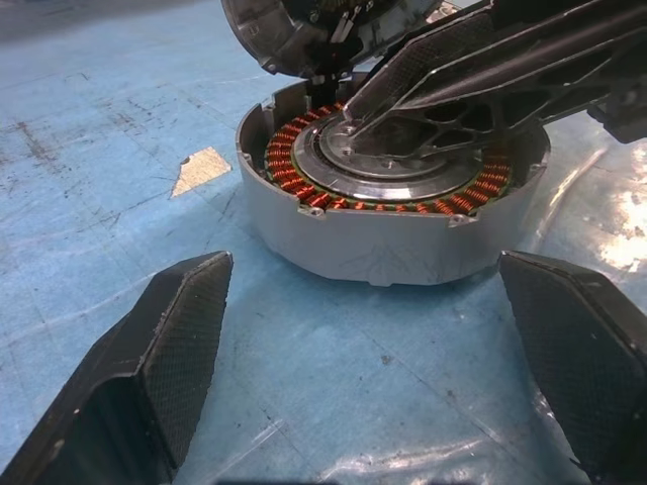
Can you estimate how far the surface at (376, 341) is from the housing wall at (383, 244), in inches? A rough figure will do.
1 in.

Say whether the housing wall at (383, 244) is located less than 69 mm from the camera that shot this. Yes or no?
No.

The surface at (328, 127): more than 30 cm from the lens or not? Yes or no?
No.

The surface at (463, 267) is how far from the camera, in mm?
102 mm.

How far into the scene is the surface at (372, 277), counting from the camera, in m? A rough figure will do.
0.10 m.

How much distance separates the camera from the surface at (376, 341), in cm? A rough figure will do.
11 cm.

